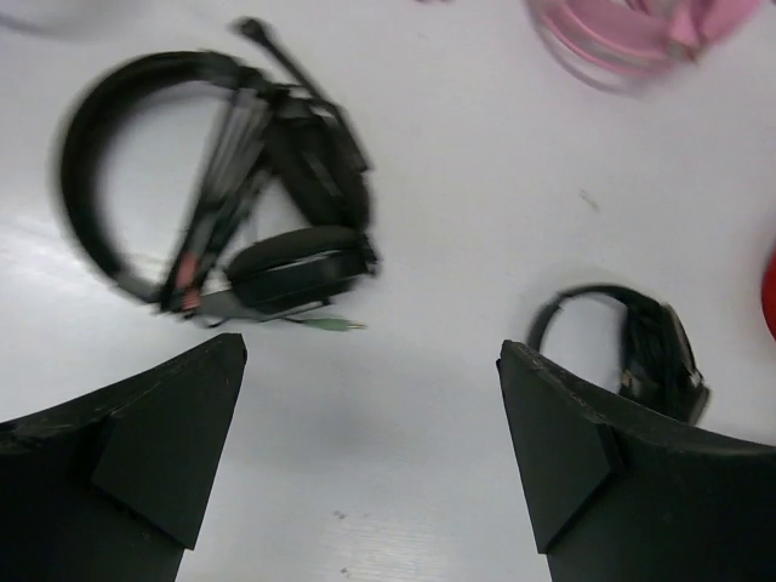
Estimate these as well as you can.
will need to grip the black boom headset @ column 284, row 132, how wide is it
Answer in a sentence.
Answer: The black boom headset @ column 284, row 132 has a width of 17.0 cm.
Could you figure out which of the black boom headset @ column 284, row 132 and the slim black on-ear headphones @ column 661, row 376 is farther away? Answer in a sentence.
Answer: Checking the black boom headset @ column 284, row 132 against the slim black on-ear headphones @ column 661, row 376, the farther from the camera turns out to be the slim black on-ear headphones.
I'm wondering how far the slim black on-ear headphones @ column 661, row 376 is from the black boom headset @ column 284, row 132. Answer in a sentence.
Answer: The distance separating the black boom headset @ column 284, row 132 and the slim black on-ear headphones @ column 661, row 376 is roughly 35.4 cm.
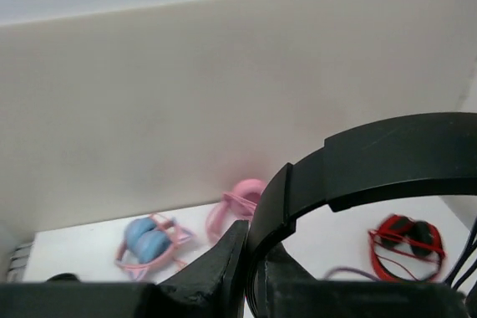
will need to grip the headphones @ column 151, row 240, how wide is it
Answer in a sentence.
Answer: The headphones @ column 151, row 240 has a width of 15.1 cm.
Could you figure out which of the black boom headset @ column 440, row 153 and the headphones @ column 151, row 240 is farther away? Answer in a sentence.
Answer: Checking the black boom headset @ column 440, row 153 against the headphones @ column 151, row 240, the farther from the camera turns out to be the headphones.
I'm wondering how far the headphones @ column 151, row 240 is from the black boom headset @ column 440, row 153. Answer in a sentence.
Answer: The distance separating the black boom headset @ column 440, row 153 and the headphones @ column 151, row 240 is roughly 72.4 cm.
